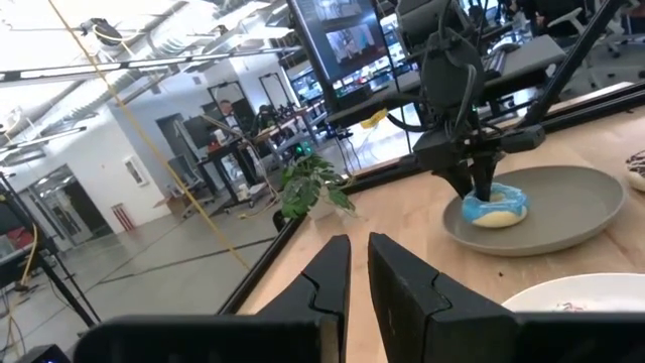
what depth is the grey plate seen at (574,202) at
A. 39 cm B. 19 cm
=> A
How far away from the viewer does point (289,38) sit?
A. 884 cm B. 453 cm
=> B
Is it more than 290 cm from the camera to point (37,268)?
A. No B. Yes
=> A
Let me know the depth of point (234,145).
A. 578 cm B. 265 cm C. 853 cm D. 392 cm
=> D
